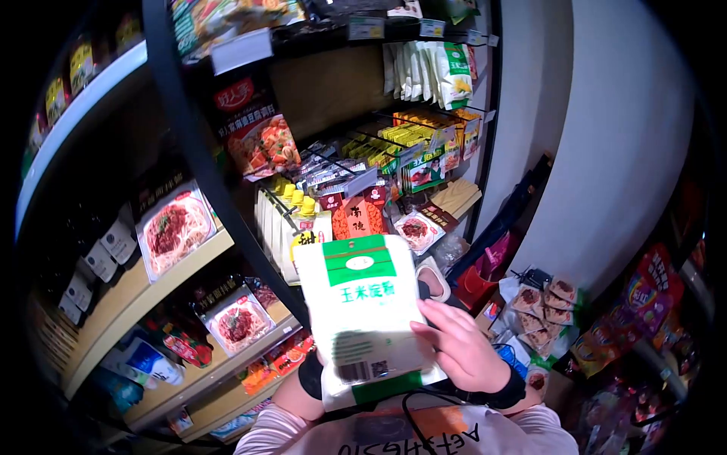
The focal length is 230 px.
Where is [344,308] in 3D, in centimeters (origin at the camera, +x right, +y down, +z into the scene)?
(-2.8, 8.1, 24.3)

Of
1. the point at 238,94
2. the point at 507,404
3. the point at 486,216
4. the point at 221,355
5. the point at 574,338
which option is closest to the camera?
the point at 507,404

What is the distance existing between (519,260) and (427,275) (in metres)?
0.42

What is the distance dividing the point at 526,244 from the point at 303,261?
90.9cm

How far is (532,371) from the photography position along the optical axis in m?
0.60

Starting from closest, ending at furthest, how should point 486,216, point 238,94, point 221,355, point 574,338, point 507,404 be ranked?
point 507,404 < point 238,94 < point 221,355 < point 574,338 < point 486,216

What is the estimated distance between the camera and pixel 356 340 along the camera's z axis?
23.0 cm

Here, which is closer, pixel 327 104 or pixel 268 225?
pixel 268 225

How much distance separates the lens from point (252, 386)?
59.7 cm

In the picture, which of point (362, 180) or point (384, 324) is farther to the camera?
point (362, 180)

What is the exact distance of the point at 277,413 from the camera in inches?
10.44

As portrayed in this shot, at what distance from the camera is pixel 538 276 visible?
2.539ft

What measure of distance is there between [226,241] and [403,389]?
310mm

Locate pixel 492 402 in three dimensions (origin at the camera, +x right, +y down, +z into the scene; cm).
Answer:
(18.9, 26.1, 25.3)

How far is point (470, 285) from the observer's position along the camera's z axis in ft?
3.54

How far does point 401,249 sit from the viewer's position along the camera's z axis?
0.31 m

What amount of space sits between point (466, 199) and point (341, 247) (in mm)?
794

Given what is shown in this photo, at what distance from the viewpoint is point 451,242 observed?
4.198 ft

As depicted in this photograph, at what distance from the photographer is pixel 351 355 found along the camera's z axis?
8.75 inches

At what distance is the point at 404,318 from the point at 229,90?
47.6 cm

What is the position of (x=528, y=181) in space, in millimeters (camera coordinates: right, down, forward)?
(611, -200, 739)

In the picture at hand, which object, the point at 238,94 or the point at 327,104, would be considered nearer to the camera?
the point at 238,94

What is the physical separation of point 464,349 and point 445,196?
78.3 centimetres
